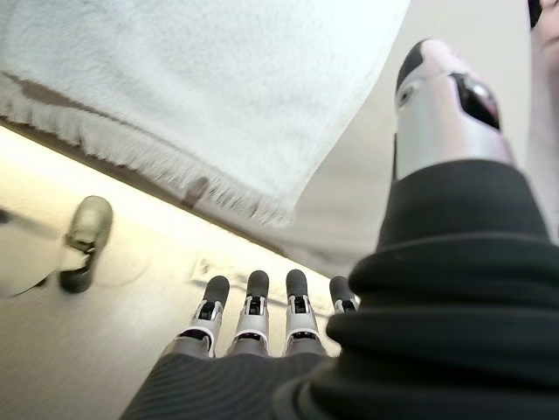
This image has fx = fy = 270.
### camera to the spot at pixel (x=190, y=305) distance pls
Roughly 52.0 centimetres from the viewpoint.

### Need depth of the spot at pixel (x=275, y=327) from the camera.
Around 56.4 centimetres.

### Distance, the spot at pixel (x=275, y=327) to the spot at pixel (x=190, y=305)?
About 18.2 centimetres.

